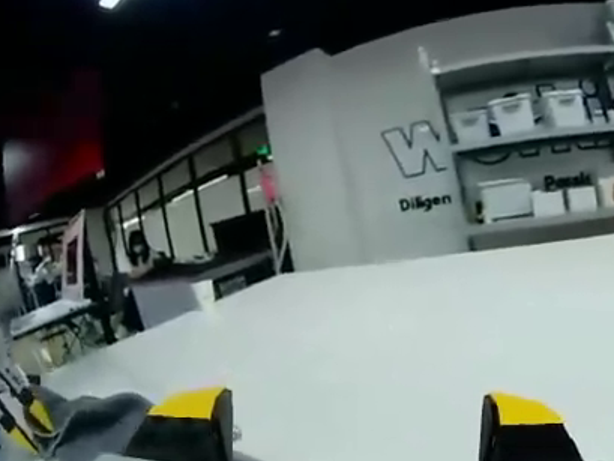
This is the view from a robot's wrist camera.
<question>What's the distance to the point at (264,152) from the camera position? Reply in plain English.</question>
<answer>I'd estimate 401 centimeters.</answer>
<question>For this image, is the point at (400,221) less than 150 centimeters away from the camera? Yes or no?</question>
<answer>No</answer>
<question>quick q: the point at (144,400) farther from cam than the point at (252,434)? Yes or no?</question>
<answer>Yes</answer>
